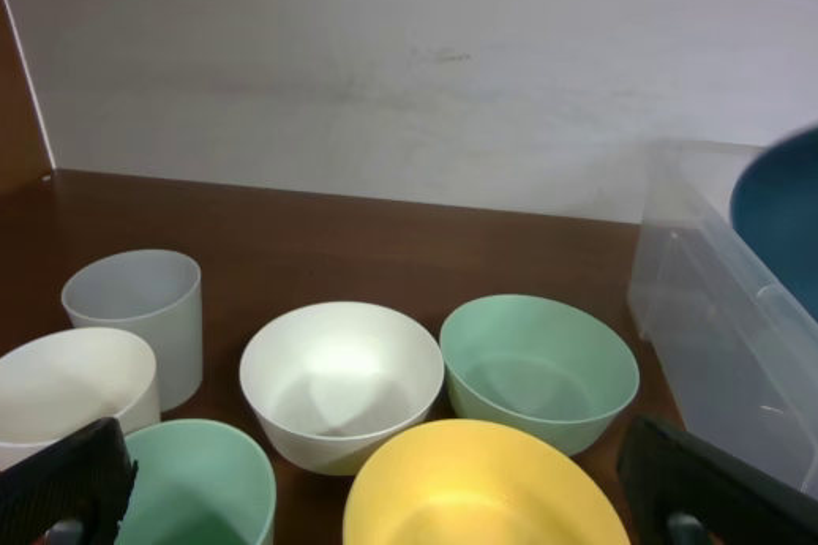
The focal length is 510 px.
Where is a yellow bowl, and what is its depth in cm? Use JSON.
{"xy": [465, 482], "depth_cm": 26.6}
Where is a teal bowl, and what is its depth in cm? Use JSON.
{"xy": [542, 368], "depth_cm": 36.6}
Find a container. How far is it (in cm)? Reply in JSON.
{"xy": [341, 372], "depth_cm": 35.3}
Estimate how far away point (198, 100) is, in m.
0.615
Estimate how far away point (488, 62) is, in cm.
54.3
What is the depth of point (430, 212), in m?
0.606
